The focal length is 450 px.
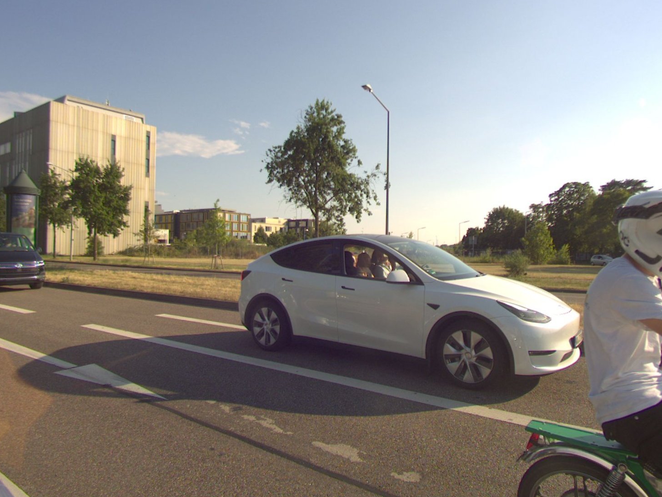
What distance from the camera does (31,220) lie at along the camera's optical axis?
80.2ft

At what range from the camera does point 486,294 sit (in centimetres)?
462

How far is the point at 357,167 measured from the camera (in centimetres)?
2763

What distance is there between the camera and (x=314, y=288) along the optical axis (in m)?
5.85

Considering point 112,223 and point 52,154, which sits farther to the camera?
point 52,154

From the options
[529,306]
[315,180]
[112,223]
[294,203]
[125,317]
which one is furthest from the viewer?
[112,223]

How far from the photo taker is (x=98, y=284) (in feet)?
50.0

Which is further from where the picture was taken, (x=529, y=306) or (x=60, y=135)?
(x=60, y=135)

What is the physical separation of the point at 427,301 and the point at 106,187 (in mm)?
47887

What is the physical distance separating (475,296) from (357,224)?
903 inches

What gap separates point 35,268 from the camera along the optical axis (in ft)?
50.6

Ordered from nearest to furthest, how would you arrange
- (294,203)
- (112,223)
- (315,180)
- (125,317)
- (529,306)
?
(529,306) → (125,317) → (315,180) → (294,203) → (112,223)

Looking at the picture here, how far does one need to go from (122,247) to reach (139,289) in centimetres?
7243

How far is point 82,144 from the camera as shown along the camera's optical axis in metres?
73.8

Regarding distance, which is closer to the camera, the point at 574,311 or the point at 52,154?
the point at 574,311

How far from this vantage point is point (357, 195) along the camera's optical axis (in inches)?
1069

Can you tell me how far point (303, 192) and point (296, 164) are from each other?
4803 millimetres

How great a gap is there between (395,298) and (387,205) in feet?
69.4

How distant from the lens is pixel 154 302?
39.4 feet

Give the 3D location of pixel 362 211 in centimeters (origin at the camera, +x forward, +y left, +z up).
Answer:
(2776, -195, 221)

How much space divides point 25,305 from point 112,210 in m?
39.5

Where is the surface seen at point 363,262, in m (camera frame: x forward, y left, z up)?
(5.92, -0.42, -0.18)

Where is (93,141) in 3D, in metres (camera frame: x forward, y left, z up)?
(75.23, 39.47, 17.23)
